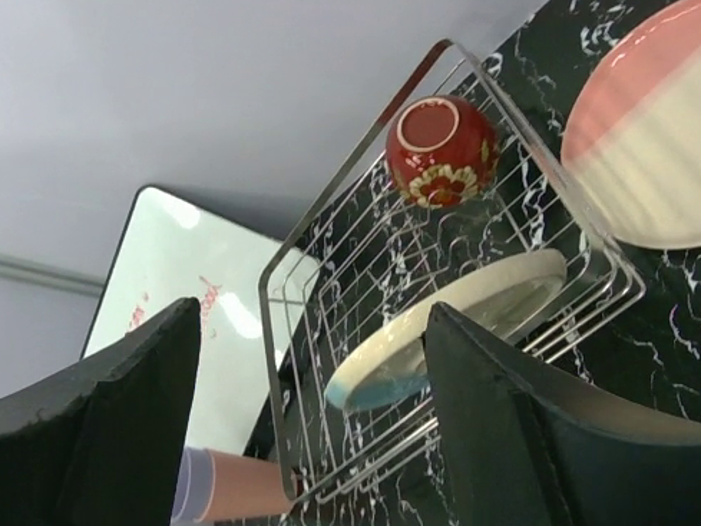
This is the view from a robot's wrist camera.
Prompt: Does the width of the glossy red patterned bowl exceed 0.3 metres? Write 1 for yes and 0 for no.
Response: 0

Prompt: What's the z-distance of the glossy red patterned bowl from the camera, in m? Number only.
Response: 0.517

